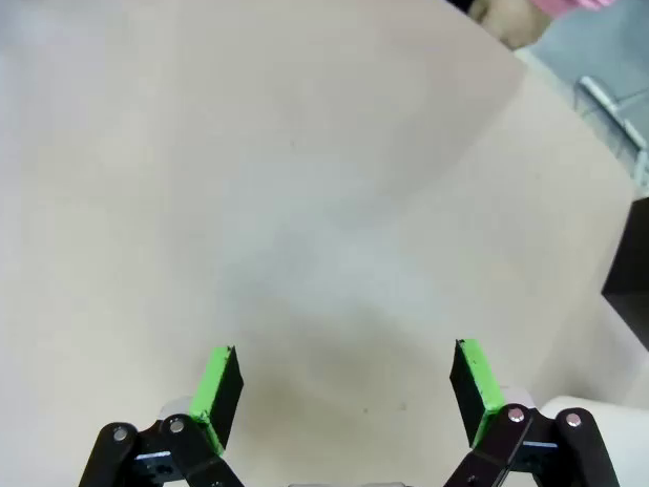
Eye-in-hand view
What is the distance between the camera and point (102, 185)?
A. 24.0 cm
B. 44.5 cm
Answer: A
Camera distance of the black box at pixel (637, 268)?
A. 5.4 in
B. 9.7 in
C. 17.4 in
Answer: B
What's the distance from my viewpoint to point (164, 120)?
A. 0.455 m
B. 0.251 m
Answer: B
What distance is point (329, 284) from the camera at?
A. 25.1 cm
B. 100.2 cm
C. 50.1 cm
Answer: A
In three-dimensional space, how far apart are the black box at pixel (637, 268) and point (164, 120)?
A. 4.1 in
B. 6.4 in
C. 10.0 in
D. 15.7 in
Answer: D
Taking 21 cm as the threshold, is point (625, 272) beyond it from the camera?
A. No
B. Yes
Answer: B
